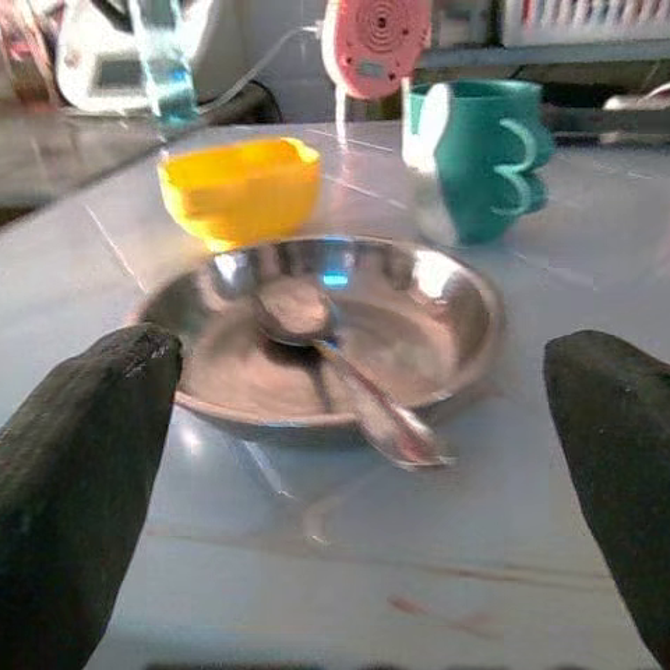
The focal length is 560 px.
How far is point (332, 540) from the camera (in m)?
0.177
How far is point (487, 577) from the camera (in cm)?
16.3
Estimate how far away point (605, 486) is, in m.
0.081
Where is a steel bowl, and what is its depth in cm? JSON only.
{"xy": [419, 317], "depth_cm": 27.3}
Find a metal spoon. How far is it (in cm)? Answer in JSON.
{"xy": [295, 314], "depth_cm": 28.0}
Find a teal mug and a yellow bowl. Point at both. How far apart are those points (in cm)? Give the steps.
Teal mug: pixel (475, 136), depth ≈ 32.2 cm
Yellow bowl: pixel (239, 194), depth ≈ 33.4 cm
Difference in the image plane ≈ 14.0 cm
Depth difference = 33.4 - 32.2 = 1.2 cm
Distance = √(difference in the image plane² + depth difference²) = √(14.0² + 1.2²) = 14.1 cm
